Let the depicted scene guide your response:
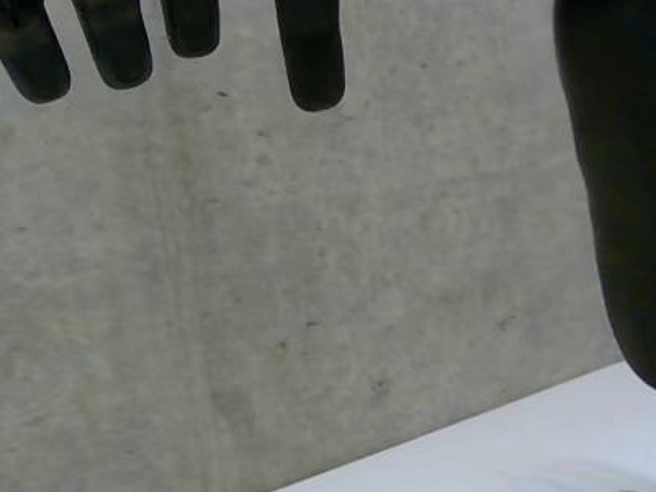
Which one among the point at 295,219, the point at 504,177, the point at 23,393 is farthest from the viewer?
the point at 504,177

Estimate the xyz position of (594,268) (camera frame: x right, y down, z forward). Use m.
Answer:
(0.383, 0.033, 0.928)

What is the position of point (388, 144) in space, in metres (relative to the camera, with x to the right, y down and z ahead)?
(0.071, -0.120, 0.763)

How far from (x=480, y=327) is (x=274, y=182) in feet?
1.100

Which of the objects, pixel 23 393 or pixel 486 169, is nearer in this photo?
pixel 23 393

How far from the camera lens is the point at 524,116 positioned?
867 mm

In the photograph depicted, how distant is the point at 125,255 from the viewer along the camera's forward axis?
61.7 cm

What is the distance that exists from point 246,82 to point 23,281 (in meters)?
0.298

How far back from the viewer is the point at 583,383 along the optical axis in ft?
2.886

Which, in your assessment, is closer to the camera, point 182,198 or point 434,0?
point 182,198

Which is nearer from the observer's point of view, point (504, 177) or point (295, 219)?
point (295, 219)

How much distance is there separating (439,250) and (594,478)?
30.8 centimetres

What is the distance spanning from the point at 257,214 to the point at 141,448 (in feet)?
0.865

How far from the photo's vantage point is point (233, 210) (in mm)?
670

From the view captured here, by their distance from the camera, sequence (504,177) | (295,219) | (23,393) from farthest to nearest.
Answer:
(504,177) > (295,219) > (23,393)

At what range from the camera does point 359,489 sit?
0.669m

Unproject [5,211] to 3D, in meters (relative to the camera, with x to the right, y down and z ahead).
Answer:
(-0.288, -0.031, 0.566)

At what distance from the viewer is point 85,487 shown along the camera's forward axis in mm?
595

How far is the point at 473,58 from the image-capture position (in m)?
0.826

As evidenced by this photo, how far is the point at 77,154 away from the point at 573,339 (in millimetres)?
694

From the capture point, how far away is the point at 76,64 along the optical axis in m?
0.596

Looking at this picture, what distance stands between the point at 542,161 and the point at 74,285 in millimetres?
622

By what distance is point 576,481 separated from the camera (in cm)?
61.8
